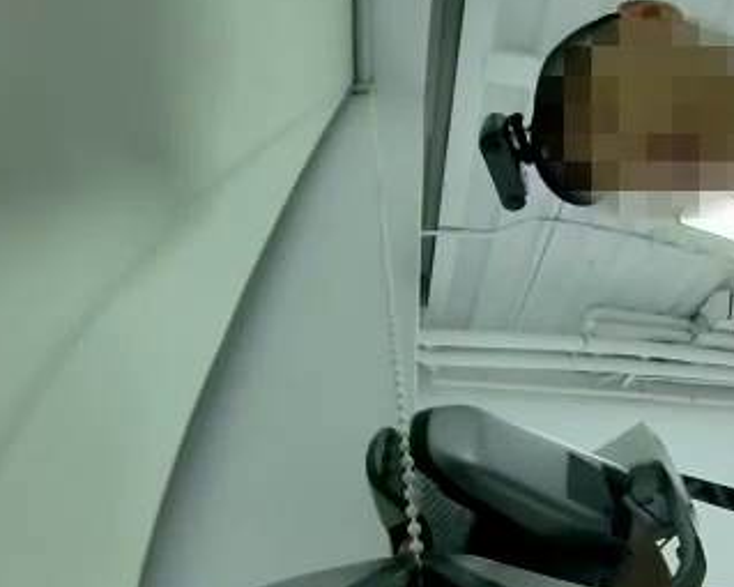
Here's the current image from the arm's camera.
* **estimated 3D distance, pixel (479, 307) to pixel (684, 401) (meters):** 1.6
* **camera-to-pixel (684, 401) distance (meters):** 1.8
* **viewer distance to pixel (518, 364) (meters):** 1.8
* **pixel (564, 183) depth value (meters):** 0.3
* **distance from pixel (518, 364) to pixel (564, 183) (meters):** 1.7
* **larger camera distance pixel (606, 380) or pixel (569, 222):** pixel (606, 380)
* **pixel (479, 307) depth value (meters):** 2.1
